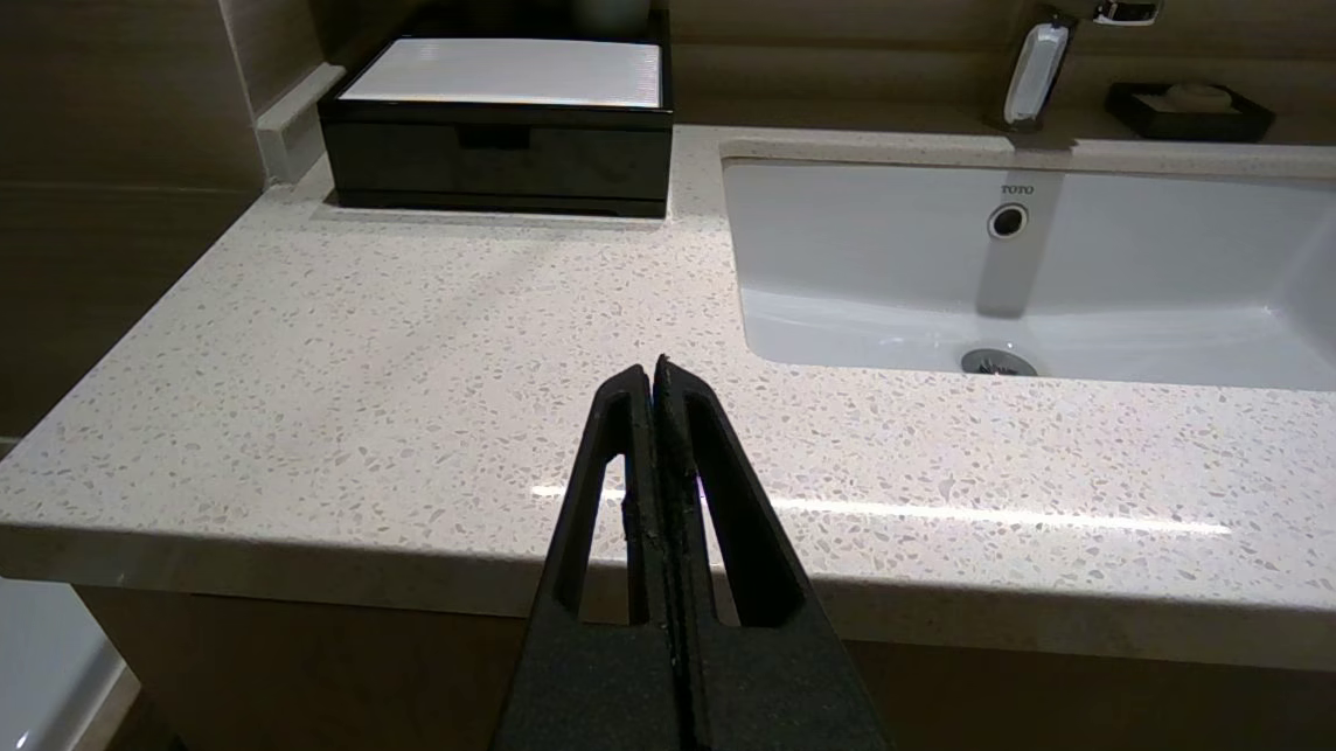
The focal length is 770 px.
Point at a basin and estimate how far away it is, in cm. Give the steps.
Location: (1126, 270)
Opposite edges: (1026, 358), (1034, 170)
Size in pixels = sqrt((1034 - 1026)**2 + (358 - 170)**2) = 188 px
Real size ~ 15.0 cm
Depth = focal length * real size / size in pixels = 770 * 15.0 / 188 = 61.4 cm
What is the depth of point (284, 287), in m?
0.42
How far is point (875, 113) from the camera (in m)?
0.63
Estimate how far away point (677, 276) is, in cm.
43.4
